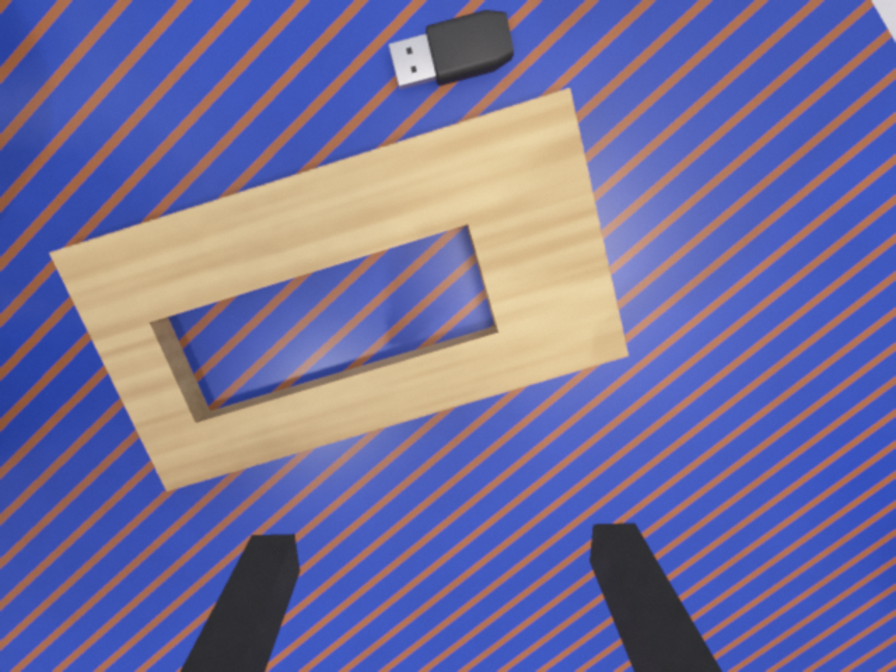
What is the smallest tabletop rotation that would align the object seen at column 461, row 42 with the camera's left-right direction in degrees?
14
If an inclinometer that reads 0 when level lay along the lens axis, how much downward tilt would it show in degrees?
77
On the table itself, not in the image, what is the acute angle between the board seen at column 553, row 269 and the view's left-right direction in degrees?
17
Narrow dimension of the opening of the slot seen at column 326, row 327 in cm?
3.8
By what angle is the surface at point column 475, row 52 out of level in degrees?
0
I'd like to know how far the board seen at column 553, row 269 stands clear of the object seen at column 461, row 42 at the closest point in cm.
1.3
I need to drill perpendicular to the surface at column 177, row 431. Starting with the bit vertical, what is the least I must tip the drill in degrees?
0
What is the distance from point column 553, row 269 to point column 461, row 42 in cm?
7.4
